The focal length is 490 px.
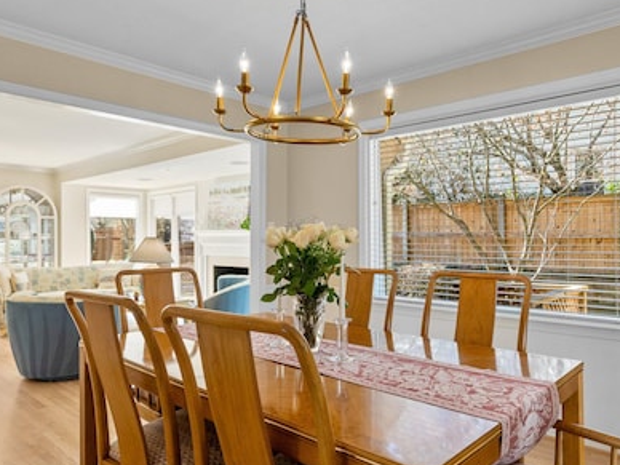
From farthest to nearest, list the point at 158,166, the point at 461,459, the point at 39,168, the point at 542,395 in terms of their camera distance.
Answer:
the point at 39,168 > the point at 158,166 > the point at 542,395 > the point at 461,459

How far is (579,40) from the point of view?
280cm

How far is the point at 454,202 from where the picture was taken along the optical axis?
3415 mm

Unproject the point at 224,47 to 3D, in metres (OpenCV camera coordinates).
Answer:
(-0.53, -1.16, 3.13)

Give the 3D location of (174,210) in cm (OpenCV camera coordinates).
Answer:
(-242, -40, 895)

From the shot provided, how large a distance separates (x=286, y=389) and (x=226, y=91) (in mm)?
3041

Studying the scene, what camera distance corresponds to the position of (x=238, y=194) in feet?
25.6

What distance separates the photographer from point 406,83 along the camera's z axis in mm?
3563

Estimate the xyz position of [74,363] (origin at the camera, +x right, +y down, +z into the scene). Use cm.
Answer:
(-197, 110, 417)

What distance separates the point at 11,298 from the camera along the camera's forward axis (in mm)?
4226

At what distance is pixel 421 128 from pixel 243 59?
204 centimetres

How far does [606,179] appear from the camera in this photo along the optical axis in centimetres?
277

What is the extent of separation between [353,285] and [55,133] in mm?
4661

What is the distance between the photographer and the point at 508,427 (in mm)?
1251

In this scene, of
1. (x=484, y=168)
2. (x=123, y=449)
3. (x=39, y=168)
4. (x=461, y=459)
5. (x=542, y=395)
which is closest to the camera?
(x=461, y=459)

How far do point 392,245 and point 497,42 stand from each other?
1576 mm

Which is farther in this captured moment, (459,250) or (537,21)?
(459,250)

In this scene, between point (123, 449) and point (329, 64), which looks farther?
point (329, 64)

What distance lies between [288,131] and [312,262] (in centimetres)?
288

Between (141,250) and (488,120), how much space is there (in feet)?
12.7

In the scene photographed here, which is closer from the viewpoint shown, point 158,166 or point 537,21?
point 537,21

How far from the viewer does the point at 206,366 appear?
1.20 meters

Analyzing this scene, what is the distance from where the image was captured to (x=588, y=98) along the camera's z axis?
2.78 m
